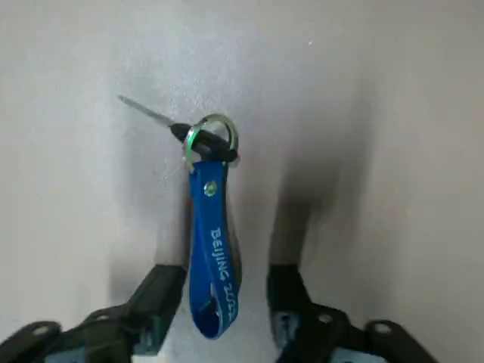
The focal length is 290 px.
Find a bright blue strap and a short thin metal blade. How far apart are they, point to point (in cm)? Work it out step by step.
Bright blue strap: pixel (214, 289), depth ≈ 14.9 cm
Short thin metal blade: pixel (163, 120), depth ≈ 15.2 cm
Difference in the image plane ≈ 9.1 cm
Depth difference = 15.2 − 14.9 = 0.3 cm
Total distance = √(difference in the image plane² + depth difference²) = √(9.1² + 0.3²) = 9.1 cm
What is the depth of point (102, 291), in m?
0.16
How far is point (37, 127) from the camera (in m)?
0.15
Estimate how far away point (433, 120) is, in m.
0.16
